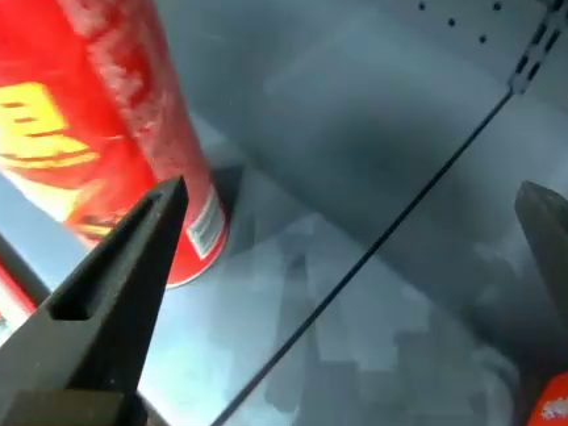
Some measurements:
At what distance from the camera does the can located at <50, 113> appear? I'd estimate 0.120m.
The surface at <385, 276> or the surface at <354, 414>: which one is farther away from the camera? The farther one is the surface at <385, 276>.
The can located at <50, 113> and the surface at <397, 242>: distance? roughly 0.188m
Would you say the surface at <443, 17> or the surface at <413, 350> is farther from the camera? The farther one is the surface at <443, 17>.
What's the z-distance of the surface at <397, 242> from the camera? The surface at <397, 242> sits about 0.249m away.
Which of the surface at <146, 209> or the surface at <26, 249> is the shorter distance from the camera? The surface at <146, 209> is nearer the lens.
